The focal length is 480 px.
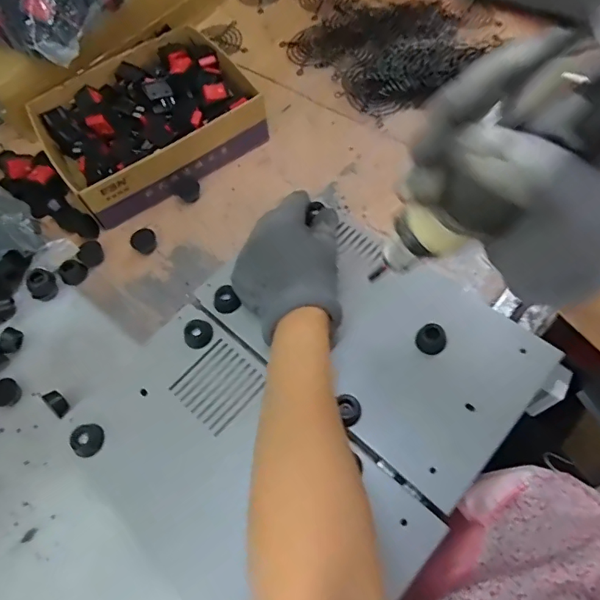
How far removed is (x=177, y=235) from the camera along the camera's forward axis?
486mm

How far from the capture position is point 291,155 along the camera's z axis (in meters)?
0.517

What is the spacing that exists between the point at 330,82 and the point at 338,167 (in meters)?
0.125

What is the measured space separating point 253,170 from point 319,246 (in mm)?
162

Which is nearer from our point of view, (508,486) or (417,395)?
(417,395)

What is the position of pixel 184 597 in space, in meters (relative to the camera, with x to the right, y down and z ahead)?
(-0.081, 0.209, 0.339)

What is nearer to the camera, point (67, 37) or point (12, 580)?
point (12, 580)

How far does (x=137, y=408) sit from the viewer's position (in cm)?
39.1

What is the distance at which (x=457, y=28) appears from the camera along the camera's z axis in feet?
1.890

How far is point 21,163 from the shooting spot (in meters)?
0.517

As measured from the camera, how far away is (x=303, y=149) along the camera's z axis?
1.710ft

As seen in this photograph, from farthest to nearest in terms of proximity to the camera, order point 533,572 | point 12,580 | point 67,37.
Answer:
point 67,37, point 533,572, point 12,580

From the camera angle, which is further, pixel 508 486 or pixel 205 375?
pixel 508 486

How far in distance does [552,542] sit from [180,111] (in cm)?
57.7

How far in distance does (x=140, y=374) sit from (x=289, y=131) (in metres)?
0.306

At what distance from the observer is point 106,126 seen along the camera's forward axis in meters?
0.498

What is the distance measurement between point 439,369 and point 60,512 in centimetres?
33.1

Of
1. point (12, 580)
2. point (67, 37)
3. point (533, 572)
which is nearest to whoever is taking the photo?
point (12, 580)

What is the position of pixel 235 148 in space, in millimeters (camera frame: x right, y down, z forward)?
(-68, -161, 513)

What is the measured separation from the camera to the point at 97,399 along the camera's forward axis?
0.400m

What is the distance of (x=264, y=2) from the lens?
64.1 centimetres

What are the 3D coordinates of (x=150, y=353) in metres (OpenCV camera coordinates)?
(-0.129, 0.046, 0.416)

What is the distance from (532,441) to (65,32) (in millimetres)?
673
